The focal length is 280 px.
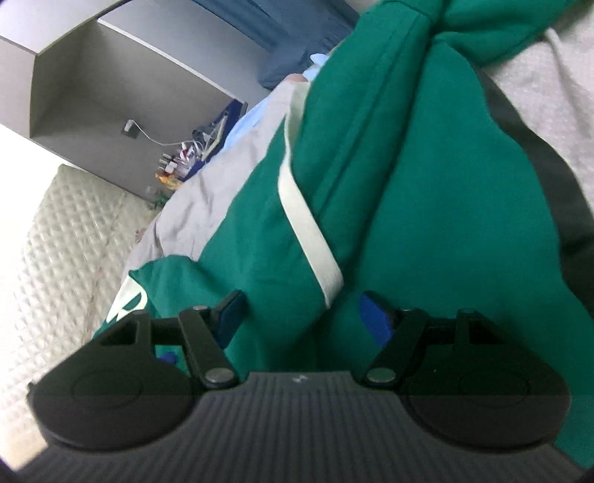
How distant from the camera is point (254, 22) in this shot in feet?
4.677

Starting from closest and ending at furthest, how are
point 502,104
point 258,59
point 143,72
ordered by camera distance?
point 502,104 → point 143,72 → point 258,59

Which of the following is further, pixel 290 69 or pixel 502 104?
pixel 290 69

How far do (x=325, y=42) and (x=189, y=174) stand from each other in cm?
85.2

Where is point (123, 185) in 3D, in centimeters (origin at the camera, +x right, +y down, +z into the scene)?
(-79.1, -21.1, 104.8)

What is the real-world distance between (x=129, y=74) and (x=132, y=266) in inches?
37.21

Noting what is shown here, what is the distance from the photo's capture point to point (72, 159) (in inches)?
35.09

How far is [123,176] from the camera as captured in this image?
1.062m

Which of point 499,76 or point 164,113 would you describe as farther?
point 164,113

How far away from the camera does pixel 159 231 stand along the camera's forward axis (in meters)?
0.616

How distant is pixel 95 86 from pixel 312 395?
5.094 feet

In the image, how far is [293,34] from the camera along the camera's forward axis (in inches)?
38.28

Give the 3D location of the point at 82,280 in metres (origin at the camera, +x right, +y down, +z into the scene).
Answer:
(-0.793, 0.174, 0.766)

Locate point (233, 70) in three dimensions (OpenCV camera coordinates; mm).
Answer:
(-338, -833, 1206)

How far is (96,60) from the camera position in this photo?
823 mm

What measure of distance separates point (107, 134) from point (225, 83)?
25.41 inches

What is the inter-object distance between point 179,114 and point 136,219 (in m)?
0.549

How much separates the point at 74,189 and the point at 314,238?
3.890 feet

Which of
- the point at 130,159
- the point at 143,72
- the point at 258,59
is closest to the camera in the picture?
the point at 143,72

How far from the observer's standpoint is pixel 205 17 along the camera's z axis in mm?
1245

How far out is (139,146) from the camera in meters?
1.174

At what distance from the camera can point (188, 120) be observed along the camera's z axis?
3.916 ft

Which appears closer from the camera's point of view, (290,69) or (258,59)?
(290,69)
